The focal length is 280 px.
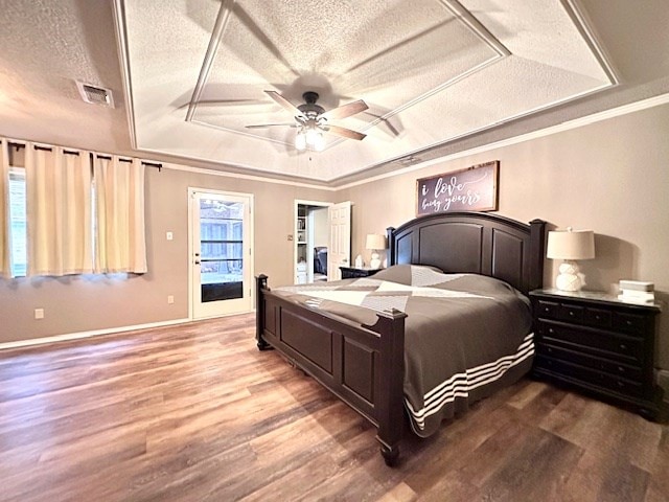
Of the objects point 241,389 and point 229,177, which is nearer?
point 241,389

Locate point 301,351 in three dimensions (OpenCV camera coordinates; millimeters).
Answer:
(-301, 921, 2572)

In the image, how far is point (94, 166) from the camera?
12.1 ft

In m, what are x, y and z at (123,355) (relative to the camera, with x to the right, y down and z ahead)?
(-2.35, 1.16, 3.14)

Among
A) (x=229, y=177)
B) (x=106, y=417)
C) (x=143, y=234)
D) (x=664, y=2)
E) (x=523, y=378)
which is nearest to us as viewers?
(x=664, y=2)

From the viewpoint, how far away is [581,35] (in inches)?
65.5

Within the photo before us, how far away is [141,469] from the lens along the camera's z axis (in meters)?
1.59

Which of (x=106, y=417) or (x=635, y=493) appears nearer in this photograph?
(x=635, y=493)

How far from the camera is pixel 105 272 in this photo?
3.79m

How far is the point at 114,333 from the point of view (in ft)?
12.8

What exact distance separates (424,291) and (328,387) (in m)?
1.46

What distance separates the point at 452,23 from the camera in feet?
5.64

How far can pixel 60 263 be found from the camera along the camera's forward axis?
349 centimetres

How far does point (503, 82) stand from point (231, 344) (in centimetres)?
383

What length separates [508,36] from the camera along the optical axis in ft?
5.90

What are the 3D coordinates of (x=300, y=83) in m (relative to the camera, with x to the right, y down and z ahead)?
(-0.28, -1.40, 2.35)

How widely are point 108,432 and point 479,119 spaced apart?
160 inches

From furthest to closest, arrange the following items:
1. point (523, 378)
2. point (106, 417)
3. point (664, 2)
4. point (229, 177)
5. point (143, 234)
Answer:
point (229, 177), point (143, 234), point (523, 378), point (106, 417), point (664, 2)

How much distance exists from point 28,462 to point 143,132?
3.04 meters

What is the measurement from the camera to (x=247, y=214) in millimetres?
4992

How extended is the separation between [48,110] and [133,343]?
2.62m

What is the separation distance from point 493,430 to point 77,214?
16.3ft

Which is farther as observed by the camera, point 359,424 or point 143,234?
point 143,234
